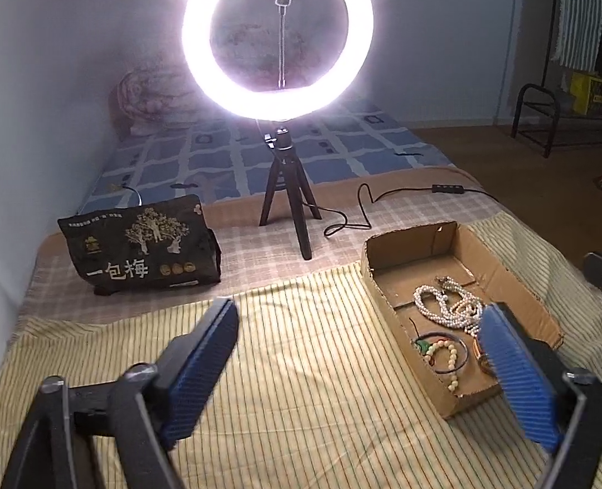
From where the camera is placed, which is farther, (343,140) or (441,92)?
(441,92)

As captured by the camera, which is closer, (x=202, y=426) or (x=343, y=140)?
(x=202, y=426)

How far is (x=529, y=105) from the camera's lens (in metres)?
1.596

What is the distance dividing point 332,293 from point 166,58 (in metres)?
0.999

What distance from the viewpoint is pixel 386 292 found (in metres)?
0.464

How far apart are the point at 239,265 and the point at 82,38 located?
2.872 ft

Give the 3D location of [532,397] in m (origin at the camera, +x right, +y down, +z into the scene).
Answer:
(0.056, 0.041, 0.066)

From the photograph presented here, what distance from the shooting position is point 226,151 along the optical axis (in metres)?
0.938

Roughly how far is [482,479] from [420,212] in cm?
48.8

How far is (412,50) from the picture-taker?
63.67 inches

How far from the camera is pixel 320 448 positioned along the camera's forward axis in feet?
1.010

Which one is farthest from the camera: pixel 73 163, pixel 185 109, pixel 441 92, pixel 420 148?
pixel 441 92

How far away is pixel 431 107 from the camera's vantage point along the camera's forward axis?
73.25 inches

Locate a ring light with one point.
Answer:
(278, 29)

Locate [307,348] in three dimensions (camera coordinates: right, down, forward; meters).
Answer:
(0.005, 0.128, 0.411)

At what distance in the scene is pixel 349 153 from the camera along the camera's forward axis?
2.937 feet

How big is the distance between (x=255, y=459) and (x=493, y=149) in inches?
75.22

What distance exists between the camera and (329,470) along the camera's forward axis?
0.943 ft
